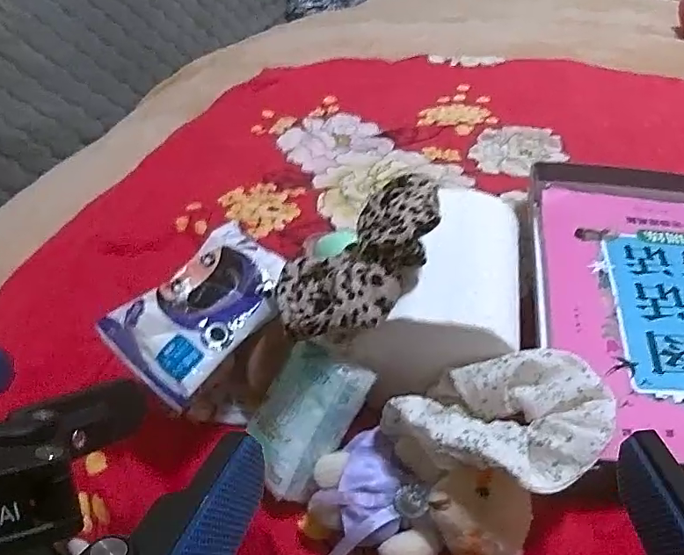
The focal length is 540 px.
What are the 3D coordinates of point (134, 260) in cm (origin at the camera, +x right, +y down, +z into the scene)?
(-18.9, -1.6, 46.8)

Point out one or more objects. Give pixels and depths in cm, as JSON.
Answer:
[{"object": "white paper roll", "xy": [464, 271], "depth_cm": 27.9}, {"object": "small plush rabbit", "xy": [429, 500], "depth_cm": 21.8}]

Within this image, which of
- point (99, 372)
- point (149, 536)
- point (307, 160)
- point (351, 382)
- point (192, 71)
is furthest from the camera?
point (192, 71)

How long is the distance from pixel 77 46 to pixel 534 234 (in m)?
0.82

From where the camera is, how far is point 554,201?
0.44 metres

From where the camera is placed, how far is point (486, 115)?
62.3 cm

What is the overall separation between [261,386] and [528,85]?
58.5 centimetres

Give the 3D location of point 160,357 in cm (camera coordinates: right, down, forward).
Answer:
(-9.5, 4.0, 26.8)

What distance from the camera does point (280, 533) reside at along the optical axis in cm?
24.9

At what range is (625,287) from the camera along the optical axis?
34.5 centimetres

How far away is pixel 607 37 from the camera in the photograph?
0.95 m

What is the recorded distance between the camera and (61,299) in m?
0.43

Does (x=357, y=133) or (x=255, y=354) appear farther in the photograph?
(x=357, y=133)

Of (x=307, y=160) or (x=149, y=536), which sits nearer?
(x=149, y=536)

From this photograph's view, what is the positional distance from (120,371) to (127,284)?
10.4cm

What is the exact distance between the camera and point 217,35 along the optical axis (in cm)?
115.9

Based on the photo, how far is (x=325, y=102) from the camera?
0.71m

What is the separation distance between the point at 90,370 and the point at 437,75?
24.06 inches
